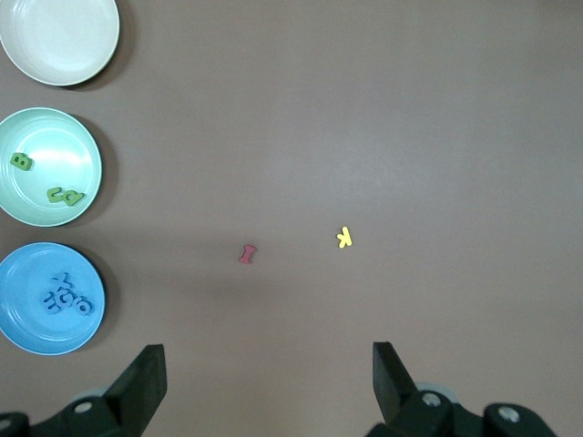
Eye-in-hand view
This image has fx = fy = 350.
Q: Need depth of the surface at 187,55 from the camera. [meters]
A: About 0.593 m
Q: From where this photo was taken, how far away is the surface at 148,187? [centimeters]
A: About 61.0 cm
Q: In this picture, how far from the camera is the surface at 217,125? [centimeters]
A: About 60.1 cm
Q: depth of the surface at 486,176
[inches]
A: About 23.5 in
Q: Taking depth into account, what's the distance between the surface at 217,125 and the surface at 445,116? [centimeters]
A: About 38.7 cm
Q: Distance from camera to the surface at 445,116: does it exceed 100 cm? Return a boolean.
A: False
